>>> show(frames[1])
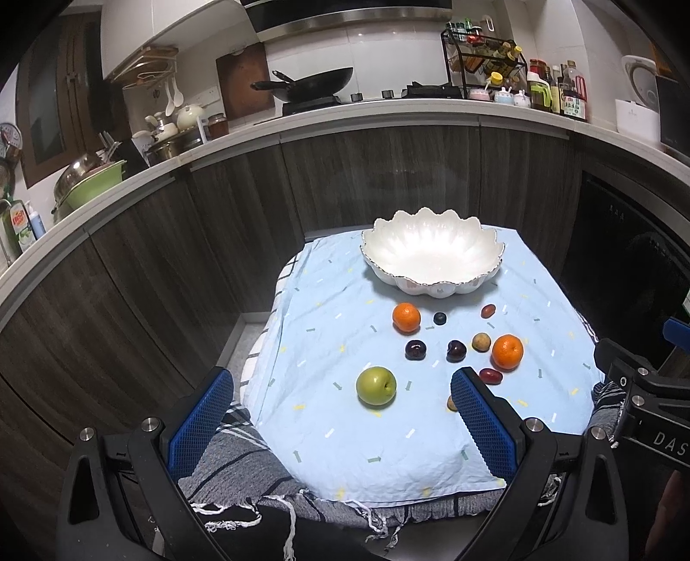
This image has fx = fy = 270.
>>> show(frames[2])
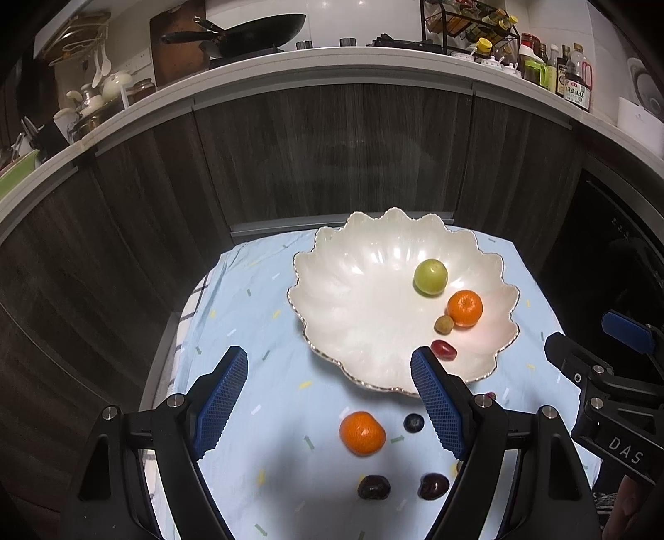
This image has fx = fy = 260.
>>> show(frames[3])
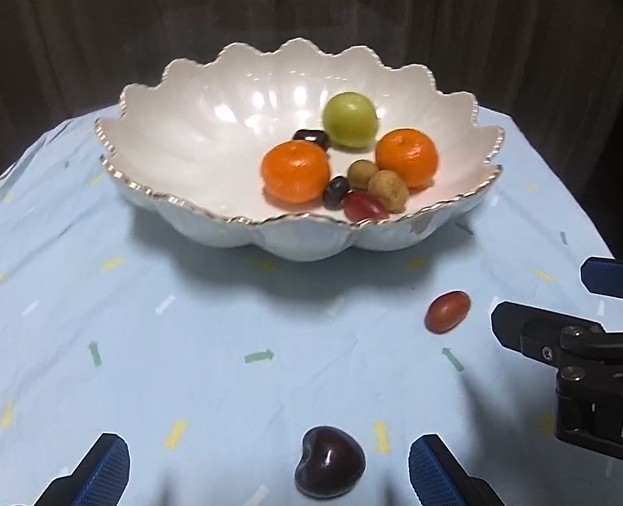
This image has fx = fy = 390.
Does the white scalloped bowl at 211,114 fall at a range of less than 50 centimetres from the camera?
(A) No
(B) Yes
(B)
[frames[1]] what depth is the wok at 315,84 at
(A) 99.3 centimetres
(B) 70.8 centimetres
(B)
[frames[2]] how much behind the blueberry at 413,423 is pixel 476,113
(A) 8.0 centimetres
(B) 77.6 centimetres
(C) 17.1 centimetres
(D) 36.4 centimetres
(C)
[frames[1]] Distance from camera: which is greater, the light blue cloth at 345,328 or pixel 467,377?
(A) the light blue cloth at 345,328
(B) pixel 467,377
(A)
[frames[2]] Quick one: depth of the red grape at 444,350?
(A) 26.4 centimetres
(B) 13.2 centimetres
(A)
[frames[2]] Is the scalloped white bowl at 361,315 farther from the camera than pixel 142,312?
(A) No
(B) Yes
(A)
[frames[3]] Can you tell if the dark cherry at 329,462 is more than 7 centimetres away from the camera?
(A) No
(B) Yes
(B)
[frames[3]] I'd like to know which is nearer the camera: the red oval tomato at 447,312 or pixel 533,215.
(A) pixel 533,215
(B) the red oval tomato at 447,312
(B)
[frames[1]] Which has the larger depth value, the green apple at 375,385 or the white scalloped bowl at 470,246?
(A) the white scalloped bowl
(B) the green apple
(A)
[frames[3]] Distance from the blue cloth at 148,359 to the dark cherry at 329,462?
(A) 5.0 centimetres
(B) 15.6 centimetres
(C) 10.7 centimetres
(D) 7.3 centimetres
(C)
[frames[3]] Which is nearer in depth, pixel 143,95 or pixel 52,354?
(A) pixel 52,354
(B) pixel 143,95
(A)
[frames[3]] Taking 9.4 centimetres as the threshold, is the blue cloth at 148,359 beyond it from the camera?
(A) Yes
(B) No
(A)
